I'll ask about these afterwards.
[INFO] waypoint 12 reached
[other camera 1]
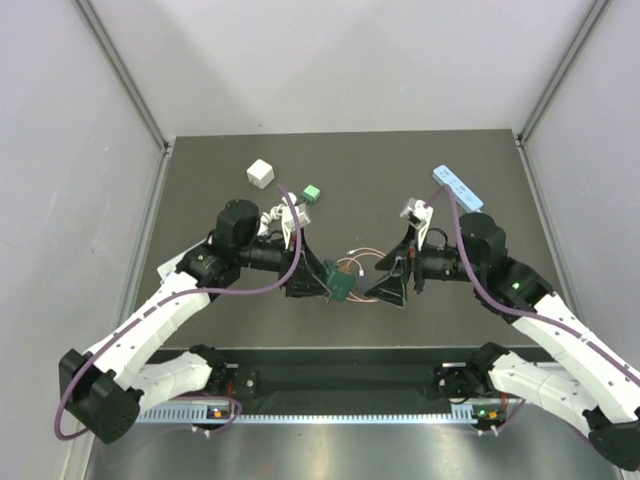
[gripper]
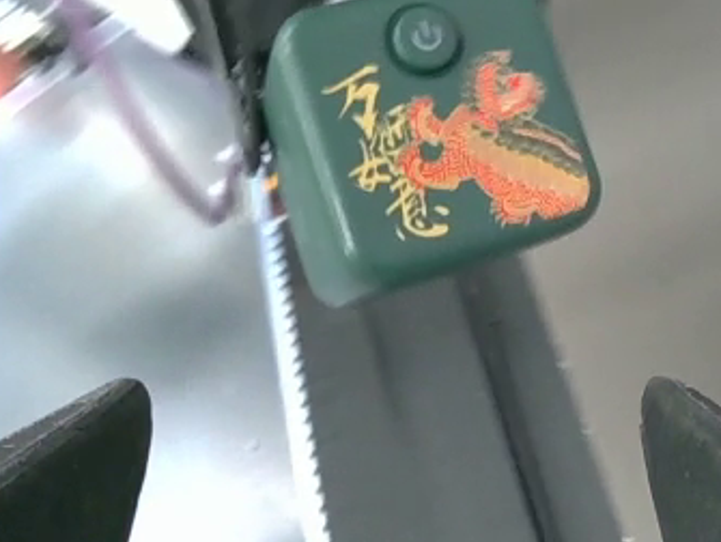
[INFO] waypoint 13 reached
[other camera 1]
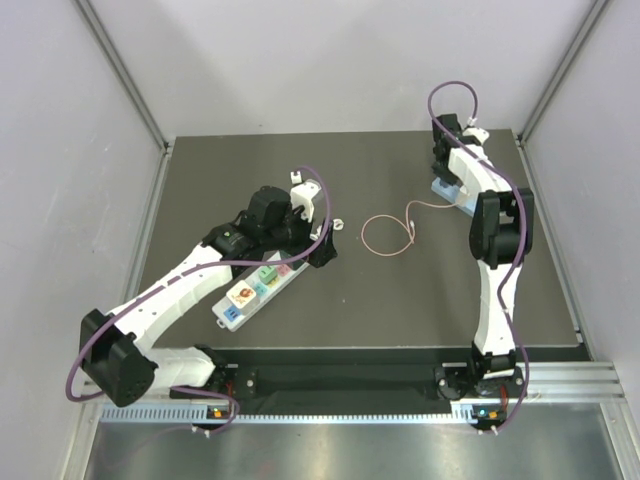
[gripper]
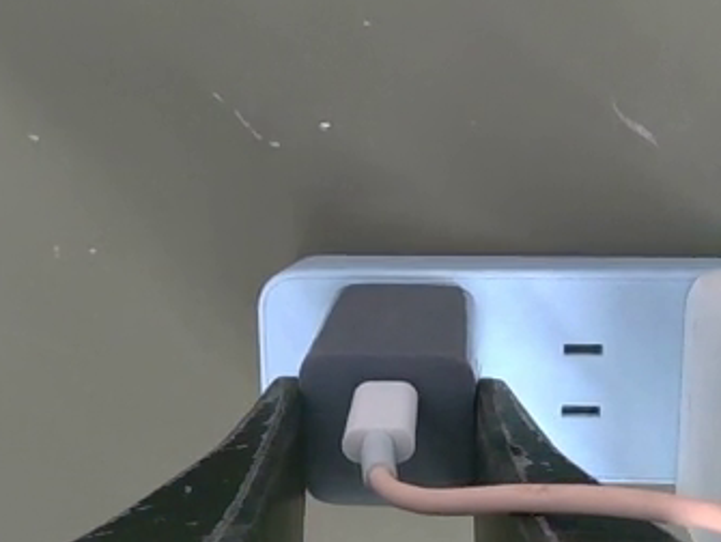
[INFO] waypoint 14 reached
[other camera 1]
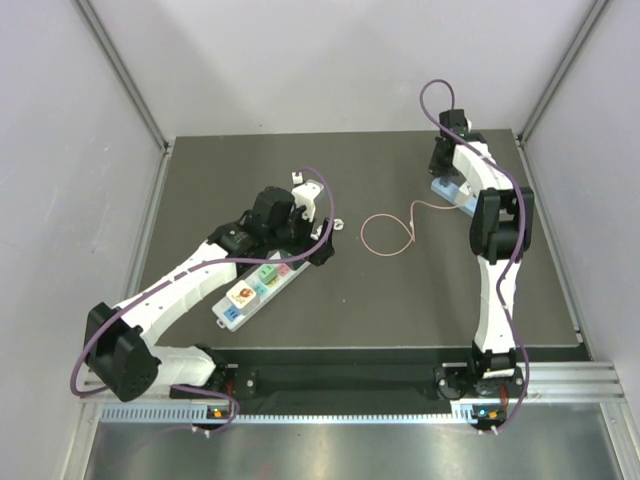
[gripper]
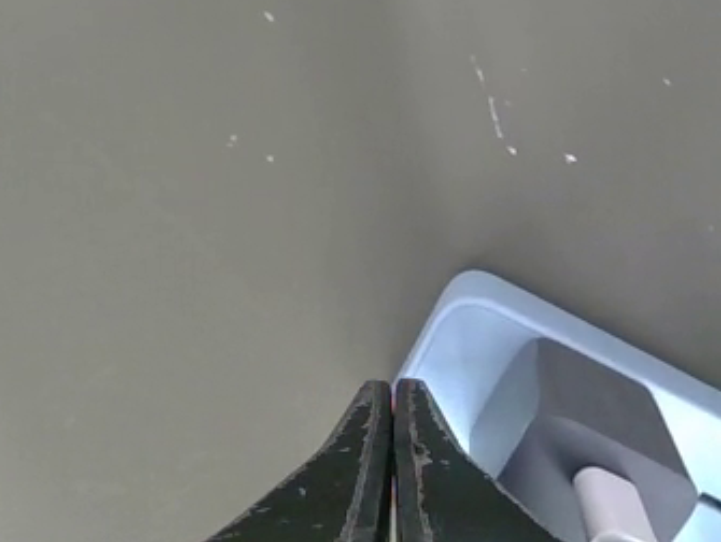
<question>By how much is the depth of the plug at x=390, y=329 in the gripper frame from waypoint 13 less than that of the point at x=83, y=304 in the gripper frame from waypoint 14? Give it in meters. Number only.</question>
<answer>0.051</answer>
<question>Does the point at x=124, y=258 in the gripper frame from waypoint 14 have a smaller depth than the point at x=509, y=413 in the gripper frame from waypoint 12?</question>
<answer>Yes.</answer>
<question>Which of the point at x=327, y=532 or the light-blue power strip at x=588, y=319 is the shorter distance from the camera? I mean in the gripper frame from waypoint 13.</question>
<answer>light-blue power strip at x=588, y=319</answer>
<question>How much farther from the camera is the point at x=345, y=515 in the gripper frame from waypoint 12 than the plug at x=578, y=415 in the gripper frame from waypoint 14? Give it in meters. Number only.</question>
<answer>0.329</answer>
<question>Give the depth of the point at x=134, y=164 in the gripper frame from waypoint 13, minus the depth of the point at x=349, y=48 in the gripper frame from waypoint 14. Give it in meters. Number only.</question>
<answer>0.026</answer>
